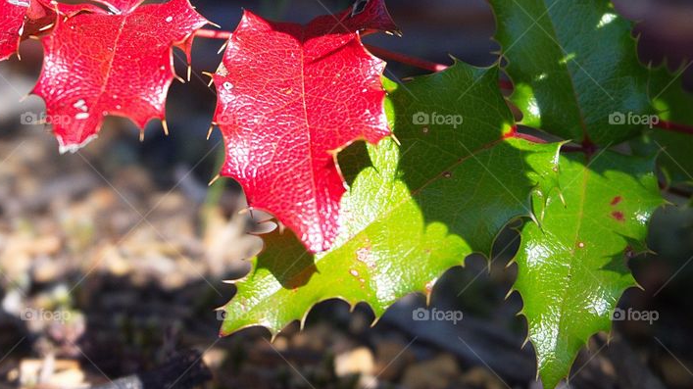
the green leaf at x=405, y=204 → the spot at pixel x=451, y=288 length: 11.5 cm
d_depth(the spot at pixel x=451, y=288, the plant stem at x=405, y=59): 10.9 cm
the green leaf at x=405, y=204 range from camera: 18.7 cm
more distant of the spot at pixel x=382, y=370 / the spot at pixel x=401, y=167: The spot at pixel x=382, y=370
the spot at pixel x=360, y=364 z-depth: 25.4 cm
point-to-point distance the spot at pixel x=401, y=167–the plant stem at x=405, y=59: 1.6 cm
